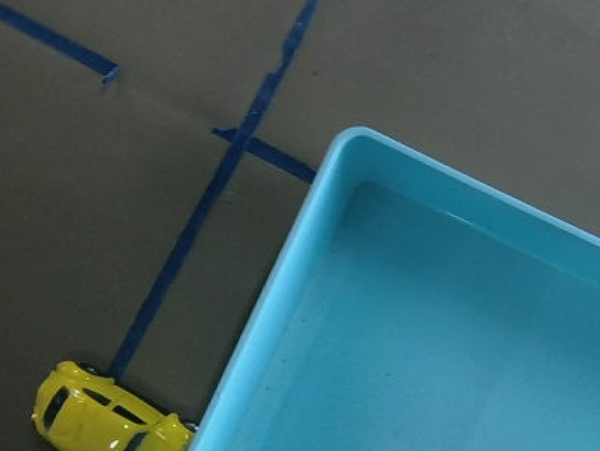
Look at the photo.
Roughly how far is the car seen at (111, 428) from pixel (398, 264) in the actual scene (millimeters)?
Pixel (398, 264) lies at a distance from the car seen at (111, 428) of about 190 millimetres.

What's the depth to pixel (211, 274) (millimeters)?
The distance from the camera to pixel (211, 274) comes out to 440 millimetres.

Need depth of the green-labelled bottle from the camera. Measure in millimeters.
This photo doesn't show any green-labelled bottle.

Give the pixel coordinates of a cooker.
I can't tell, because I don't see any cooker.

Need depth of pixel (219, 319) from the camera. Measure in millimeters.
The z-distance from the camera to pixel (219, 319) is 438 millimetres.

